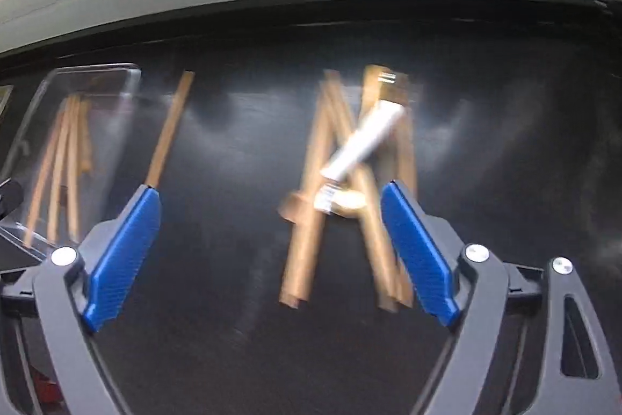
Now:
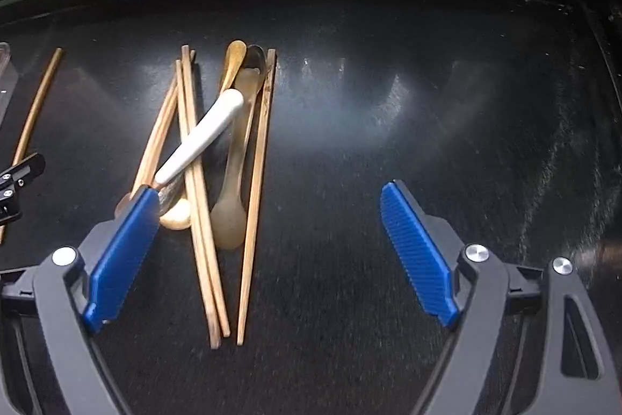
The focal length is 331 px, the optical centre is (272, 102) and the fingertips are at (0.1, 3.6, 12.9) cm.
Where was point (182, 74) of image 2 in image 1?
[330, 92]
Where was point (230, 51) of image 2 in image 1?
[368, 73]
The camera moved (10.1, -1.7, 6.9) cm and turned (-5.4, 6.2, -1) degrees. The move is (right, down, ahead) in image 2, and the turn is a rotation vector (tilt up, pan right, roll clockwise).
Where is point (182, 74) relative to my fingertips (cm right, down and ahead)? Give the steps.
Match in image 1: (330, 92)
Lens distortion: small
Without the rotation = (330, 92) rotated by (5.4, -6.2, 1) degrees = (294, 62)
Parallax in x = 294 - 182 = 112 px
Pixels from centre = 294 - 272 = 22 px
Depth = (focal length · move right - pixels from centre · move ahead) / parallax = (331 · 10.1 - 22 · 6.9) / 112 = (3343.1 - 151.8) / 112 = 3191.3 / 112 = 28.5 cm
Right of the camera ≈ -8.0 cm
Down from the camera ≈ -2.4 cm
Offset = (right, down, depth) - fingertips = (-8.0, -2.4, 28.5) - (0.1, 3.6, 12.9) = (-8.1, -6.0, 15.6) cm
Between the fingers? no
